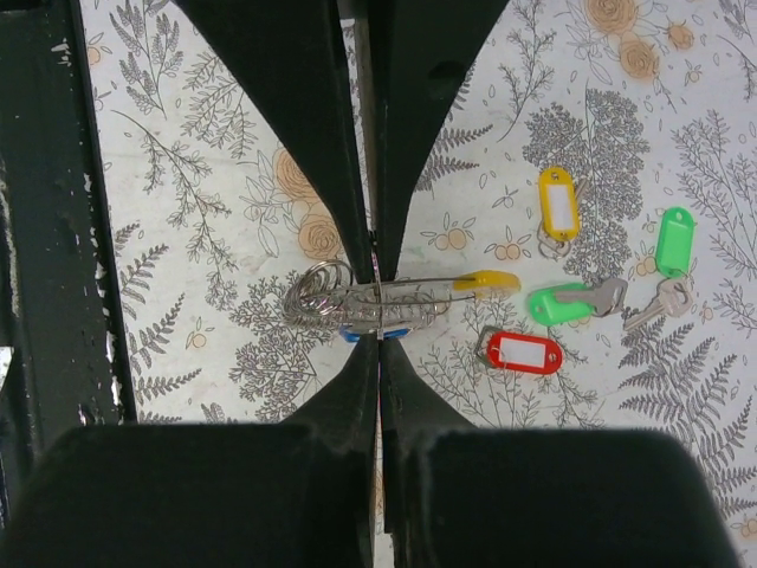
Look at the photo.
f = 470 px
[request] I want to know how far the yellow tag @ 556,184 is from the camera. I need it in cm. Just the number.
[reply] 29.1
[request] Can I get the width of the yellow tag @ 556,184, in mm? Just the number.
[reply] 22
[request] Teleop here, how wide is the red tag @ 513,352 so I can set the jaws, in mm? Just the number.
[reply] 21
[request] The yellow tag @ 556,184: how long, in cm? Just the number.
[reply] 4.8
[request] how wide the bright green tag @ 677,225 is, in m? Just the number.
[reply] 0.023
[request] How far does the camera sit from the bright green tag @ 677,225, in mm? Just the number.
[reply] 302
